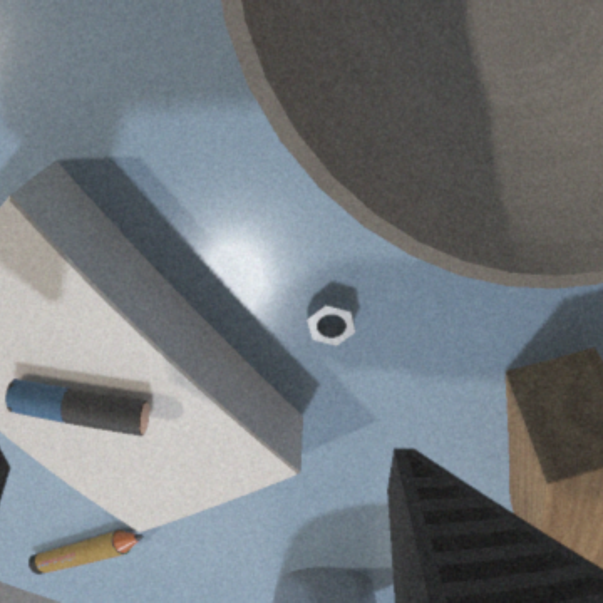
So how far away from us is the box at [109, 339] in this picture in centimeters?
12.6

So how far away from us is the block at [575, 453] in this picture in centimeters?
13.1

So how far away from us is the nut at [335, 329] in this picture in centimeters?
15.4

